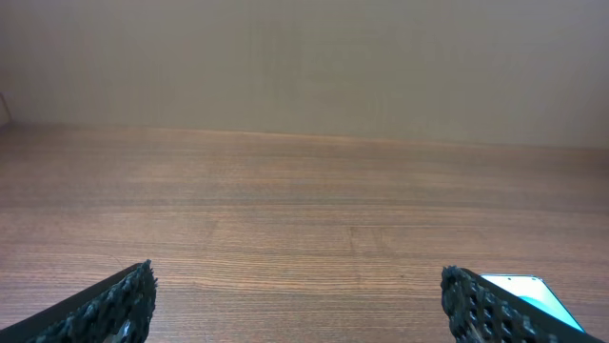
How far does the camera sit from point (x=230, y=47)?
Maybe 54.8 cm.
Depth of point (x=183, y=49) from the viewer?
About 54.9 cm from the camera.
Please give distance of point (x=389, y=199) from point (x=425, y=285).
It's about 15.3 cm.
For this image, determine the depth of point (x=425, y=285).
Approximately 31.7 cm.
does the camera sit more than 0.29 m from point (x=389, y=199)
yes
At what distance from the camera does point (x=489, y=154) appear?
Estimated at 60.6 cm.
